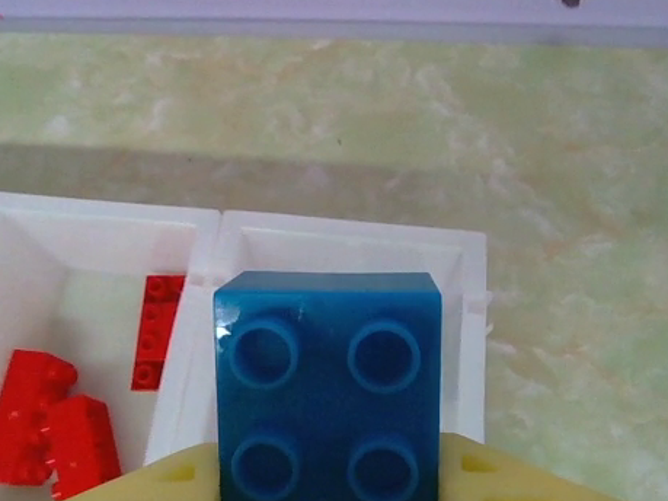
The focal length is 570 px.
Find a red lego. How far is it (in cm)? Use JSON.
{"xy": [38, 380], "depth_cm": 28.4}
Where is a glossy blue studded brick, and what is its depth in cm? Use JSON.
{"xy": [329, 359], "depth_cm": 7.7}
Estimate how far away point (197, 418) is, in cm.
22.8
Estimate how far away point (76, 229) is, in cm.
28.2
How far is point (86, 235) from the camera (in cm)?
28.6
